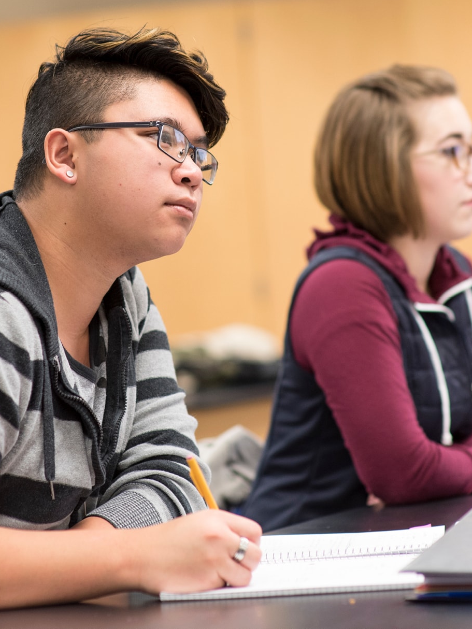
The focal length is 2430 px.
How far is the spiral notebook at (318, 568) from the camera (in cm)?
270.8
